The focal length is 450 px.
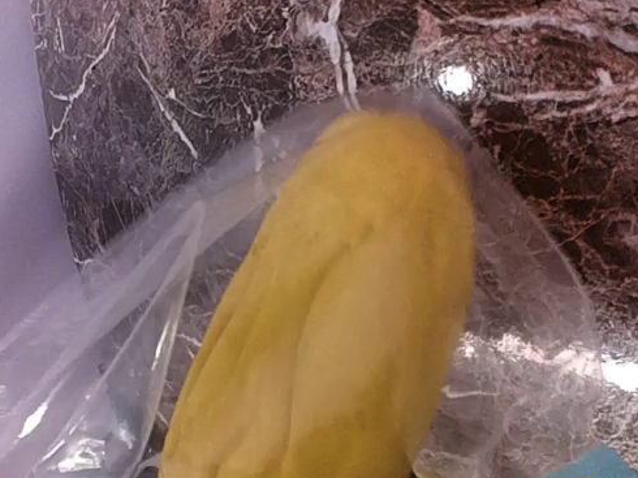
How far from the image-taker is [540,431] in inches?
5.14

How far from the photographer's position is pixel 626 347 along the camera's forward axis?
10.5 centimetres

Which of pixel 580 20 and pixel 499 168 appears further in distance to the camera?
pixel 499 168

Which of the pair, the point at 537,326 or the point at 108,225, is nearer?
the point at 537,326

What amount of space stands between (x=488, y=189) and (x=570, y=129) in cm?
3.1

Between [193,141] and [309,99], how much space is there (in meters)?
0.092

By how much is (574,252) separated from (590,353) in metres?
0.031

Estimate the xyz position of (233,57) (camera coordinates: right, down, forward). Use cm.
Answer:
(-3.7, -8.3, 18.9)

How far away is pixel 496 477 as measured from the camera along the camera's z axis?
0.483ft

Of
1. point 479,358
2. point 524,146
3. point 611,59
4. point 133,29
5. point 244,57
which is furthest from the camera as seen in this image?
point 133,29

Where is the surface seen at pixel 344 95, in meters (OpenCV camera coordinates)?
(0.010, -0.051, 0.154)

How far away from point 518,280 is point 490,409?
0.051 m

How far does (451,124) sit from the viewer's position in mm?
129

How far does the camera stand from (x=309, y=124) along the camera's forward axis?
0.169m

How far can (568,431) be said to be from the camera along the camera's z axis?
123 millimetres

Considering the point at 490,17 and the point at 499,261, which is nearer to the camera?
the point at 490,17

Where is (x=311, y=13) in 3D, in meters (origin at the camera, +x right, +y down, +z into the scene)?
(-0.001, -0.084, 0.152)

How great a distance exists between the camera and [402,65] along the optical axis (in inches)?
5.27

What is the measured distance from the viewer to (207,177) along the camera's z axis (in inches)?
8.98

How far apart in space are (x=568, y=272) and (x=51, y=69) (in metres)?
0.505

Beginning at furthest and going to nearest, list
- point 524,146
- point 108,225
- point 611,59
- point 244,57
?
point 108,225 → point 244,57 → point 524,146 → point 611,59

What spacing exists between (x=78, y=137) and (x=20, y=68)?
21.3cm

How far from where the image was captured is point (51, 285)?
0.540 meters
